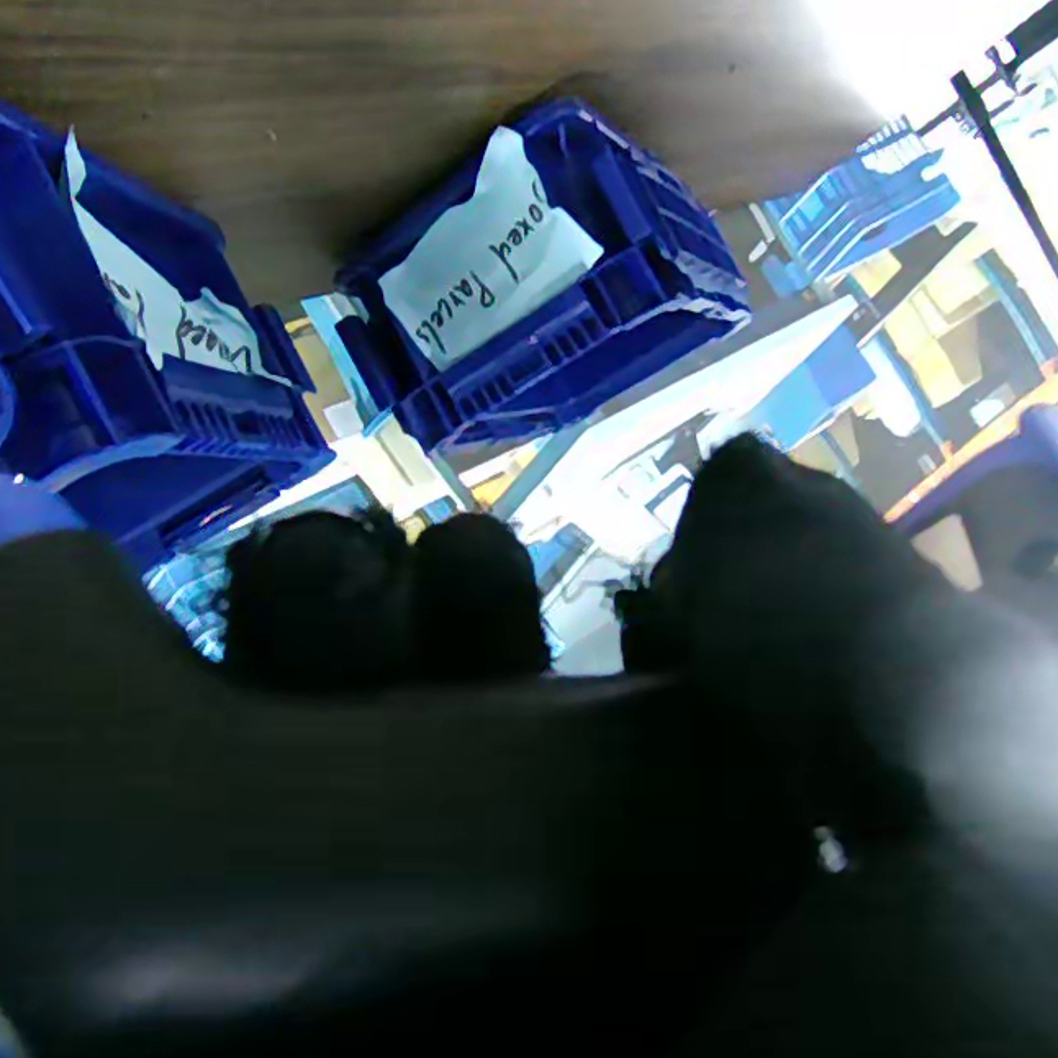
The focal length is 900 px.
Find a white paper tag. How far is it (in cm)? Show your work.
Pixel: (503, 254)
Edges: (393, 311), (546, 199)
Span in pixels = sqrt((546 - 393)^2 + (311 - 199)^2) = 190 px
True span: about 12.2 cm
Depth = focal length * true span / span in pixels = 900 * 12.2 / 190 = 57.8 cm
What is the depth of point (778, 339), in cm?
101.4
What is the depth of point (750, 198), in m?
1.00
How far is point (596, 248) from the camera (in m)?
0.52
